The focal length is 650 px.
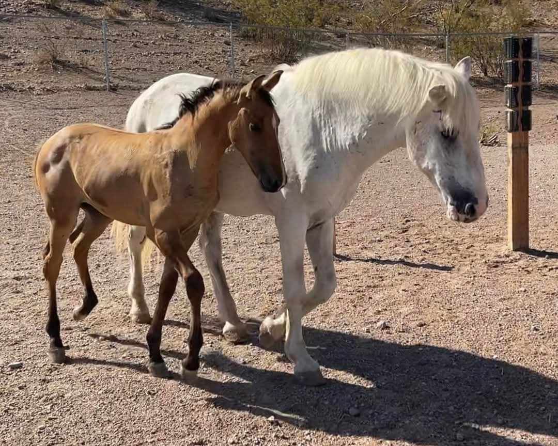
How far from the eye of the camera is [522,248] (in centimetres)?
603

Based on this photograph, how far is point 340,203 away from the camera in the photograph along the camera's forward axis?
376cm

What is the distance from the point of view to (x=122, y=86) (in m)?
15.8

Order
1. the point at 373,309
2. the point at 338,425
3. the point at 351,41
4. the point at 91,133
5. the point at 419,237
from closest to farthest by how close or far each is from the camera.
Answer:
the point at 338,425 → the point at 91,133 → the point at 373,309 → the point at 419,237 → the point at 351,41

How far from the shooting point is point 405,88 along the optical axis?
3.42m

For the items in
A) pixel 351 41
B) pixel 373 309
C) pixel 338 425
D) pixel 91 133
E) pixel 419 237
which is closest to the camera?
pixel 338 425

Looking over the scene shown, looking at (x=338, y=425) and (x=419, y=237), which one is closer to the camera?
(x=338, y=425)

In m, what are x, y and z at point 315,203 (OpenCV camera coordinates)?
(0.21, -0.11, 3.62)

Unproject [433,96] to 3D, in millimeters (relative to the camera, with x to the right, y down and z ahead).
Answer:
(769, -630, 3238)

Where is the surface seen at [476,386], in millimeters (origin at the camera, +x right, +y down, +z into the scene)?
(1095, 906, 3598)

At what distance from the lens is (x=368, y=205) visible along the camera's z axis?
25.7ft

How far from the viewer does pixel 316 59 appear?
3.86 m

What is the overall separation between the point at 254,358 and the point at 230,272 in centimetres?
162

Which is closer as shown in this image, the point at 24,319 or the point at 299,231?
the point at 299,231

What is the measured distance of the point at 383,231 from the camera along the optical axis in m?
6.81

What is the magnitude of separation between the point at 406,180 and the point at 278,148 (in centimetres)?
604

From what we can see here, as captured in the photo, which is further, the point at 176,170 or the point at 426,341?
the point at 426,341

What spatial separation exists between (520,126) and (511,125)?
8cm

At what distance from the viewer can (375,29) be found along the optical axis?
21516 millimetres

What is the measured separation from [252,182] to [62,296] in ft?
7.24

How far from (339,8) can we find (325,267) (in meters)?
21.4

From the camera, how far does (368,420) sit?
3285 mm

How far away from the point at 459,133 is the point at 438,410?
55.8 inches
